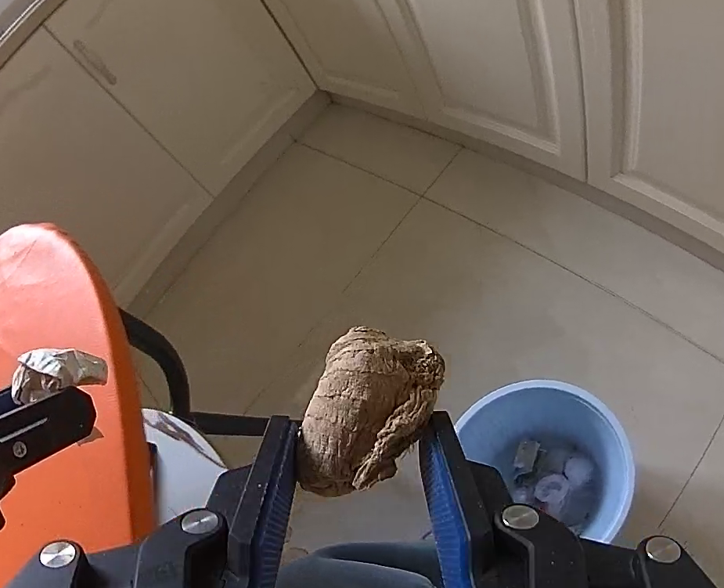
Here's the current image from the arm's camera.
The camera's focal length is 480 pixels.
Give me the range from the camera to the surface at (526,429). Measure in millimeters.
Looks like 676 millimeters.
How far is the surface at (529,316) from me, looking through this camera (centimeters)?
It's 85.8 centimeters away.
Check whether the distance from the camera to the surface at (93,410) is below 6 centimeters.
nope
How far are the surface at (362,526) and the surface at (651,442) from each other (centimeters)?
Roughly 52.7 centimeters in a straight line.
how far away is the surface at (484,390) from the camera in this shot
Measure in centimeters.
It's roughly 83.2 centimeters from the lens.
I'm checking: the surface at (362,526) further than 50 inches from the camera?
nope
